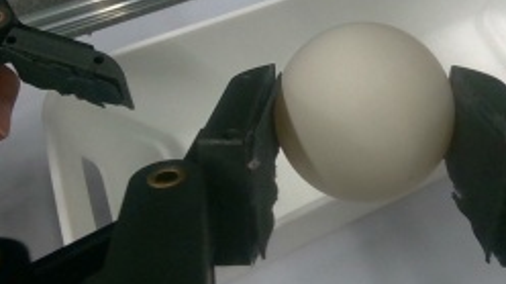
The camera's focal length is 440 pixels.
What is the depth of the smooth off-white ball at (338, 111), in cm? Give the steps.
Real span ≈ 3.8 cm
Edge pixels: (276, 111), (453, 111)
Span in pixels = 453 - 276 = 177 px
Depth = focal length × real span / span in pixels = 440 × 3.8 / 177 = 9.4 cm
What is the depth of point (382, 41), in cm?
9.6
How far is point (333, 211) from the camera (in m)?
0.186
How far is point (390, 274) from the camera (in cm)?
23.4
